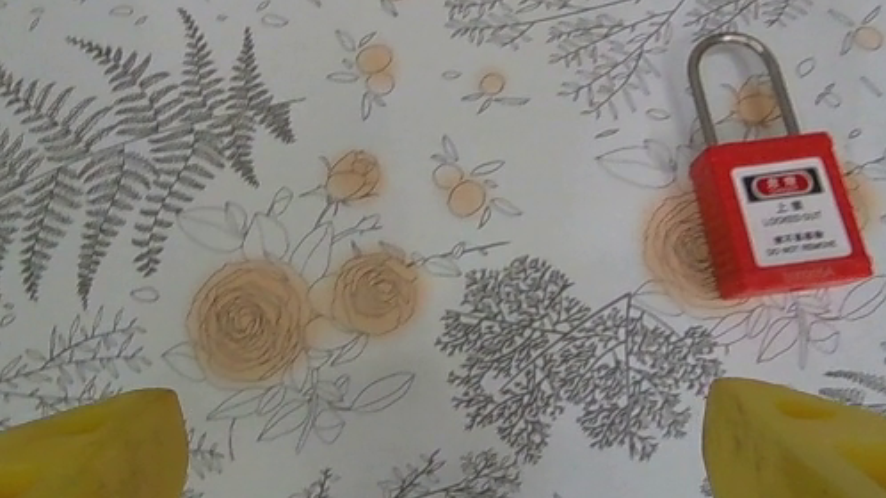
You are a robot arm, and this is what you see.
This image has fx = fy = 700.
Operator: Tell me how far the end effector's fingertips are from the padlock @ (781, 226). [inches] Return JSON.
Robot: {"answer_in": 5.8}
